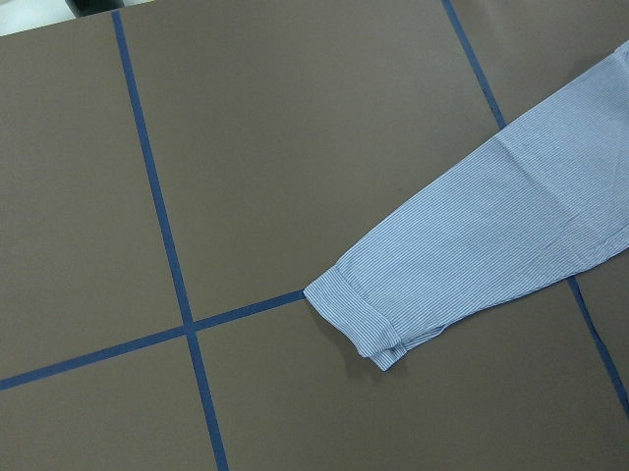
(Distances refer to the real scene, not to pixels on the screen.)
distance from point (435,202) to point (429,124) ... 10 cm
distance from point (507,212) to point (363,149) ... 17 cm
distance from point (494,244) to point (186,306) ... 33 cm
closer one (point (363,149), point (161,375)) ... point (161,375)
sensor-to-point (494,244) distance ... 50 cm
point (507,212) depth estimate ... 51 cm
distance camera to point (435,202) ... 51 cm
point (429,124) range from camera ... 53 cm
